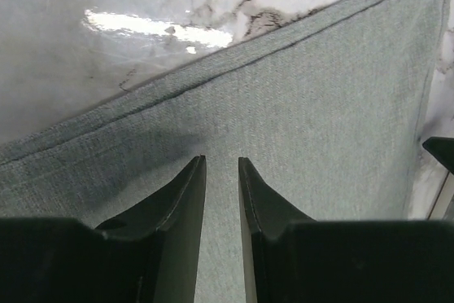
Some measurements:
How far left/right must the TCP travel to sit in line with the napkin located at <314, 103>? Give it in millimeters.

right by 57 millimeters

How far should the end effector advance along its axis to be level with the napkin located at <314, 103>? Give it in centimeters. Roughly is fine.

6 centimeters

